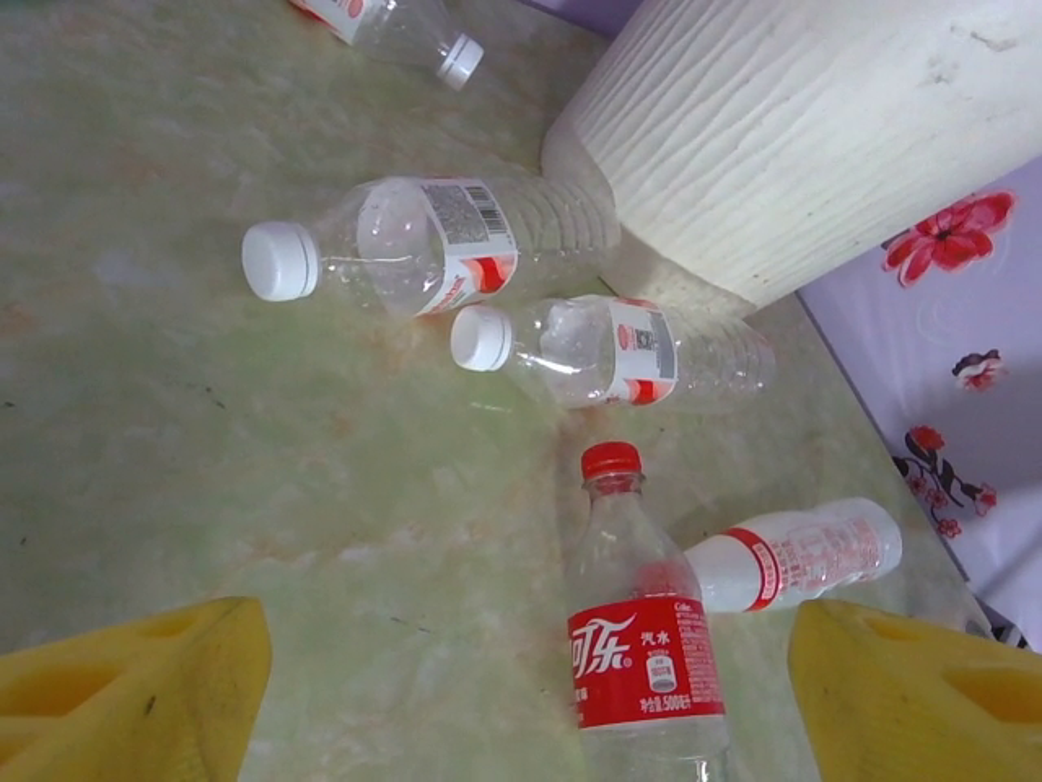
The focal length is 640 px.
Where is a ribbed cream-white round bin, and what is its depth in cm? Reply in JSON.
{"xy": [769, 137], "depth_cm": 35.4}
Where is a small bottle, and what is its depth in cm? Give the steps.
Pixel: (583, 351)
Edge pixels: (611, 401), (614, 298)
Size in pixels = sqrt((614 - 611)^2 + (401 - 298)^2) = 103 px
Real size: about 5.5 cm
Depth = focal length * real size / size in pixels = 640 * 5.5 / 103 = 34.2 cm
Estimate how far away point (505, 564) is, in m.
0.301
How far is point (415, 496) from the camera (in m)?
0.289
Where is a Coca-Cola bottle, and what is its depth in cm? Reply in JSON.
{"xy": [648, 704], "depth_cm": 24.5}
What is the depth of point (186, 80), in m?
0.320
